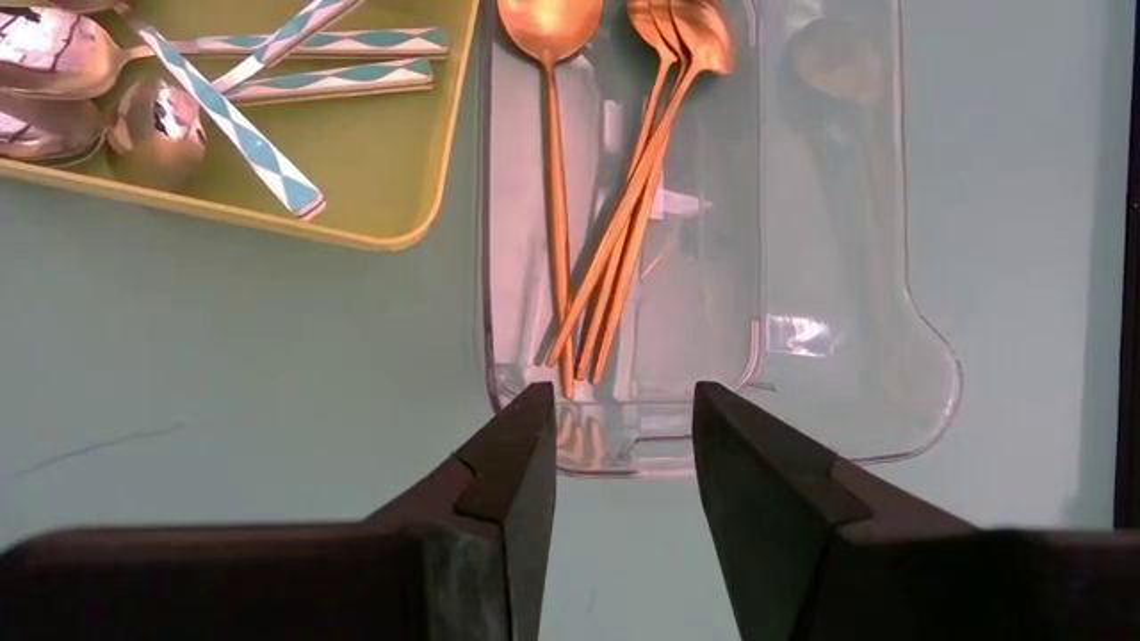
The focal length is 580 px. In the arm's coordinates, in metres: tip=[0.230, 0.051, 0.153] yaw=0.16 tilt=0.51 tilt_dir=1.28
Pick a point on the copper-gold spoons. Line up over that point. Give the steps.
Copper-gold spoons: at (631, 200)
Going straight down, the gripper lands at: (507, 392)
Error right in the image ≈ 0.057 m
Error up in the image ≈ 0.091 m
Image right, in the arm's axes = (cos(yaw), sin(yaw)) = (cos(0.16), sin(0.16)) = (0.987, 0.159)
Image up, in the arm's axes = (-sin(yaw), cos(yaw)) = (-0.159, 0.987)
Move = error right * image right + error up * image up = 0.057 * (0.987, 0.159) + 0.091 * (-0.159, 0.987) = (0.042, 0.099) m
Goal = tip + move = (0.230, 0.051) + (0.042, 0.099) = (0.272, 0.150) m
Length of the move = sqrt(0.042^2 + 0.099^2) = 0.108 m
Lined up to begin with (within 0.02 m)? 0.108 >= 0.02, so no
